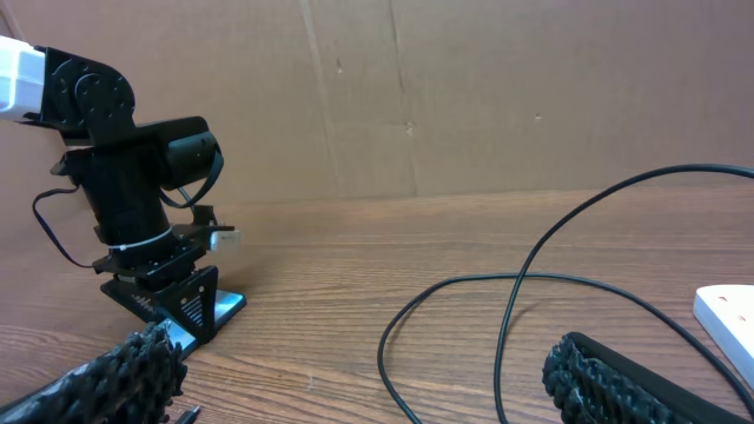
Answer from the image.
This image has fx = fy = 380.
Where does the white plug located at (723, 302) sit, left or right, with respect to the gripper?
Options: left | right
right
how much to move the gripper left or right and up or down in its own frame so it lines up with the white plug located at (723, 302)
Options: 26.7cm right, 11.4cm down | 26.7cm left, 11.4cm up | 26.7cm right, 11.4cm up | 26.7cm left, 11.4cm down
26.7cm right, 11.4cm down
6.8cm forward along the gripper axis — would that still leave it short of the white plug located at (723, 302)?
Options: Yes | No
Yes
